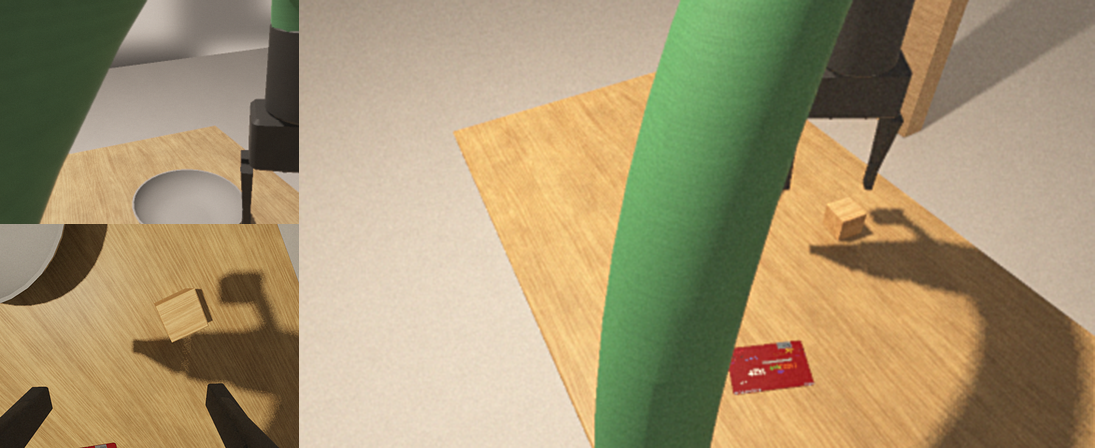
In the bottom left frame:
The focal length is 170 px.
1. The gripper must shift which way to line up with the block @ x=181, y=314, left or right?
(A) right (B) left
A
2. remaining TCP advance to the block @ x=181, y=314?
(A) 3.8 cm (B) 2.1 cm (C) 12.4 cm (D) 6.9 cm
D
